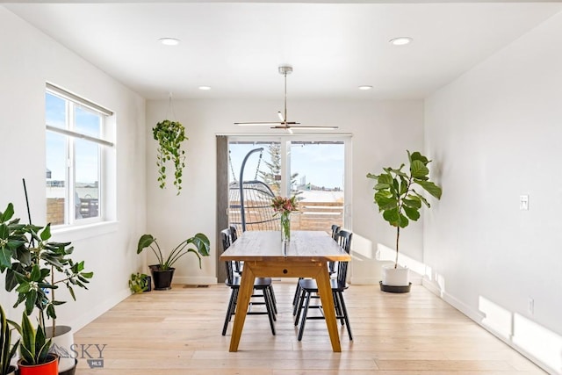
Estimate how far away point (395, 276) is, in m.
5.34
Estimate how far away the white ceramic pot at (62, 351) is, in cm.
289.1
